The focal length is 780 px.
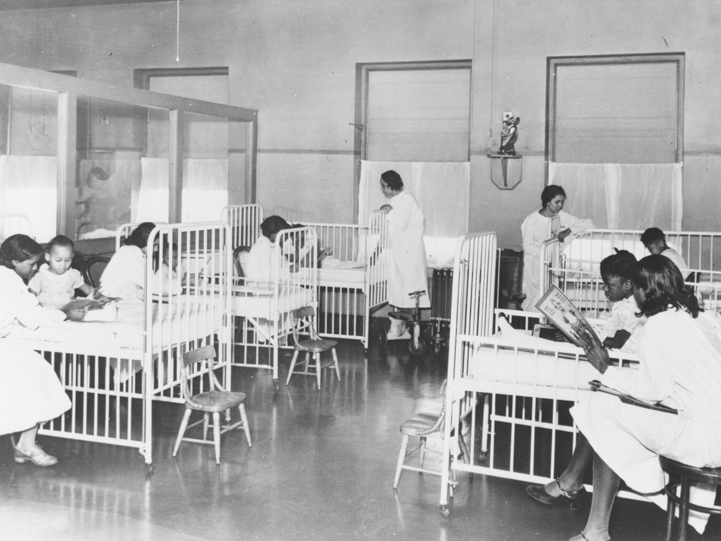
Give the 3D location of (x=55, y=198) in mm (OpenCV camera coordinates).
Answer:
(-2541, -598, 6465)

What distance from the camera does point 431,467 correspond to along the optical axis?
15.0 feet

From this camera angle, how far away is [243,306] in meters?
6.53

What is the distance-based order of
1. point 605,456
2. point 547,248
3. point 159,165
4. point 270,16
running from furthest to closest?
1. point 270,16
2. point 159,165
3. point 547,248
4. point 605,456

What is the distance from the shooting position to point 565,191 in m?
8.71

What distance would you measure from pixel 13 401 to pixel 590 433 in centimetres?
303

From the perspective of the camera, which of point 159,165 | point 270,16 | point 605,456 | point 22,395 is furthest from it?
point 270,16

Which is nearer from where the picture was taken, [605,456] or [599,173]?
[605,456]

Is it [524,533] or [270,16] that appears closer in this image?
[524,533]

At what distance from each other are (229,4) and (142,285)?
17.3ft

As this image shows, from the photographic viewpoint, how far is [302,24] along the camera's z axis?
9460 millimetres

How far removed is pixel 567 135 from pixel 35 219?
560 cm

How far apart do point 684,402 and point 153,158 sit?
6088 mm

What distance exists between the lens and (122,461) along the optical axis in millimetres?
4598

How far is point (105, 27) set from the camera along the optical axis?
397 inches

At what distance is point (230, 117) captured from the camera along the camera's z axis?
29.6 ft

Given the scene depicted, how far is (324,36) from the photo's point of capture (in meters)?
9.38

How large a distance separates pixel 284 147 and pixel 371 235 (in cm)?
223

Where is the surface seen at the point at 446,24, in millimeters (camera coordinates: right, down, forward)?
(975, -2794, 8897)

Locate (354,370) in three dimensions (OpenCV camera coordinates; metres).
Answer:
(-0.05, 0.91, 7.11)

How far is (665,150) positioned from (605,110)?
770 mm

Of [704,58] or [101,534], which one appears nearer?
[101,534]

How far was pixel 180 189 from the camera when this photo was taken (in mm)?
8014
